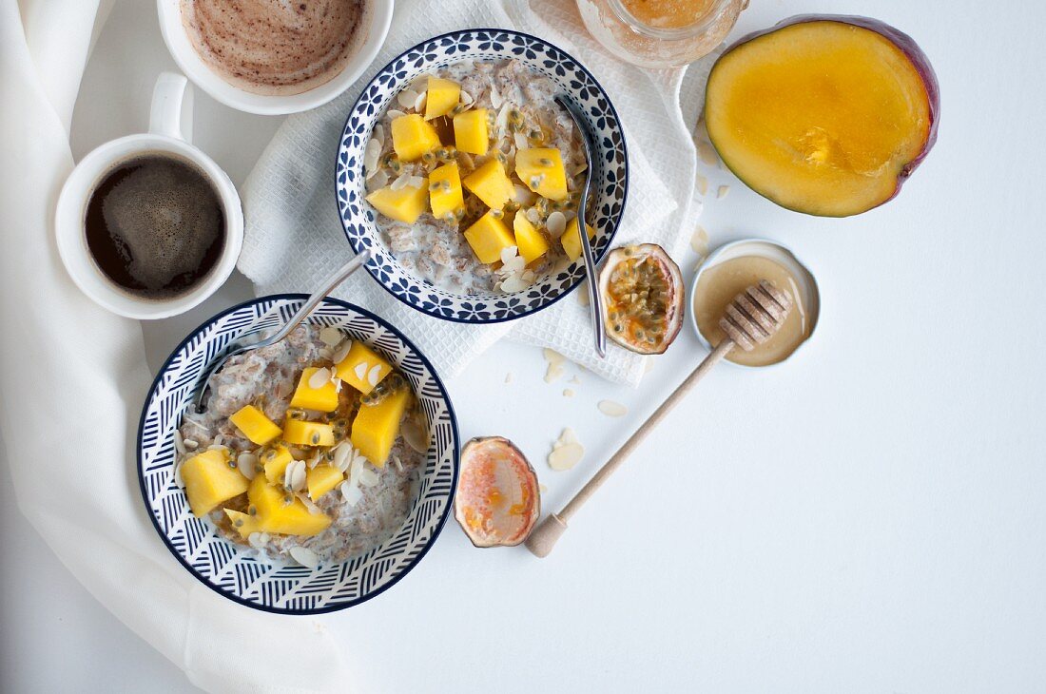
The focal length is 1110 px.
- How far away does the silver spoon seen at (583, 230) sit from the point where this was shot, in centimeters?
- 51.6 centimeters
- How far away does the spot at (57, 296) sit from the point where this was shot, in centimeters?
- 50.0 centimeters
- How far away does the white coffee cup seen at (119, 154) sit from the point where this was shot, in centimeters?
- 49.8 centimeters
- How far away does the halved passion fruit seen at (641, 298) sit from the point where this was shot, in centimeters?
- 55.8 centimeters
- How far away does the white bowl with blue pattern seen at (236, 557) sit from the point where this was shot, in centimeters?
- 51.9 centimeters
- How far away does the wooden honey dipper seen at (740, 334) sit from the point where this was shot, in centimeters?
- 55.7 centimeters
